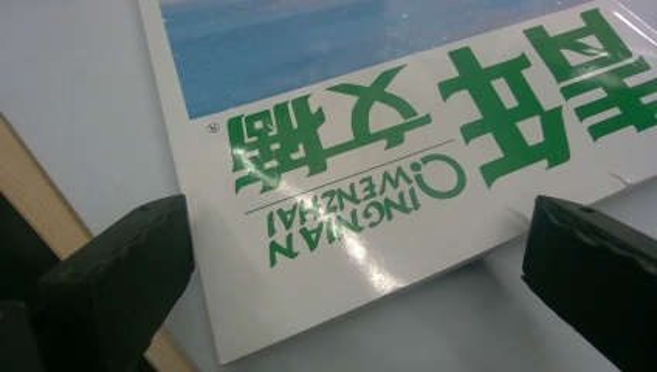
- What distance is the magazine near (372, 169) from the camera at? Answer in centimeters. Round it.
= 11
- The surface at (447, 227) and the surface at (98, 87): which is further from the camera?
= surface at (98, 87)
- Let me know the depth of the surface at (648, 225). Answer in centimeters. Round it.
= 12
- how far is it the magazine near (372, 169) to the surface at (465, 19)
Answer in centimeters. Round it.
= 9
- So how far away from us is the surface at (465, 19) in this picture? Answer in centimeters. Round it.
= 14
